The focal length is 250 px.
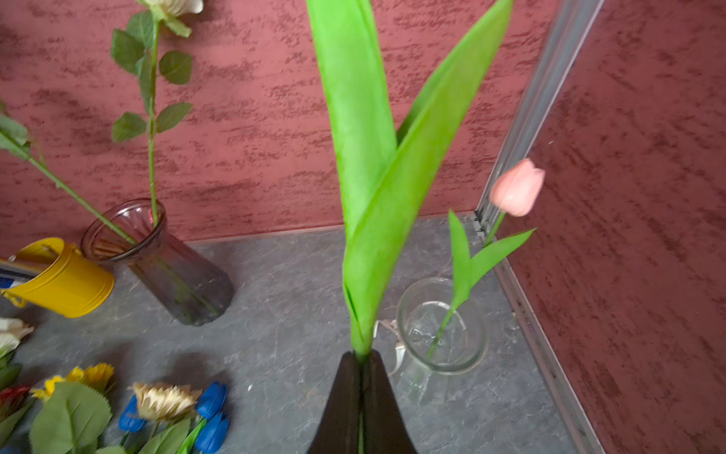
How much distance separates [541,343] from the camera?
1.498 ft

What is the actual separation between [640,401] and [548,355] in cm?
13.7

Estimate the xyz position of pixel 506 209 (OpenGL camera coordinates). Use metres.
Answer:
(0.128, 0.010, -0.219)

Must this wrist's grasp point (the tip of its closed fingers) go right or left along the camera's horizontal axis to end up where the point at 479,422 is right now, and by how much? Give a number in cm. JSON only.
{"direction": "right", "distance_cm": 16.9}

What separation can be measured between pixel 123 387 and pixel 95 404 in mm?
46

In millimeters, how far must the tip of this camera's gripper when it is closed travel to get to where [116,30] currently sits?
359

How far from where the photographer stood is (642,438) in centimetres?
31.1

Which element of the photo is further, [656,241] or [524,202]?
[656,241]

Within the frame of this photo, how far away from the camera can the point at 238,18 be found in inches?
12.27

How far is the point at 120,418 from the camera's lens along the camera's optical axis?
36.1cm

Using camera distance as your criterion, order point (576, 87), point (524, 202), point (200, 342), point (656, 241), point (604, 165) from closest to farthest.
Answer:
point (524, 202) < point (656, 241) < point (604, 165) < point (576, 87) < point (200, 342)

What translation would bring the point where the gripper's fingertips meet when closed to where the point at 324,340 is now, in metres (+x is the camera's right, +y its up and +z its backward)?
(-0.059, -0.138, -0.340)

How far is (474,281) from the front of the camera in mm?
264

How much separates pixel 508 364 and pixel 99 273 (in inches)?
29.79

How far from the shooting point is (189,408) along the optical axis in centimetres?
35.5

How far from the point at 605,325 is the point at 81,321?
870mm

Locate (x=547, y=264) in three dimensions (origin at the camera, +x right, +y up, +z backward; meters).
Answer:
(0.330, -0.069, -0.444)

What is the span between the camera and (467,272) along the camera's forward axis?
0.261m

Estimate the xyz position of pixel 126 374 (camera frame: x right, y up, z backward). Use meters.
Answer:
(-0.383, -0.235, -0.420)

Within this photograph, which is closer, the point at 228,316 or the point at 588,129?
the point at 588,129

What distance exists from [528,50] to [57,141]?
0.737m

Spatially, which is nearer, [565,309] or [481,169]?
[565,309]

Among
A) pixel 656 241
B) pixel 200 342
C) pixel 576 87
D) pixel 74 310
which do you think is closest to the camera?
pixel 656 241

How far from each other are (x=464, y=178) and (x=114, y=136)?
0.549 m

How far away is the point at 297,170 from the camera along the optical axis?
1.599 feet

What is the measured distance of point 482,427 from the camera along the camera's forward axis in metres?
0.353

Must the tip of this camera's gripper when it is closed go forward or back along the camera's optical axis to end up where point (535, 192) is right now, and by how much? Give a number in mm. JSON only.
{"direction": "forward", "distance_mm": 113}
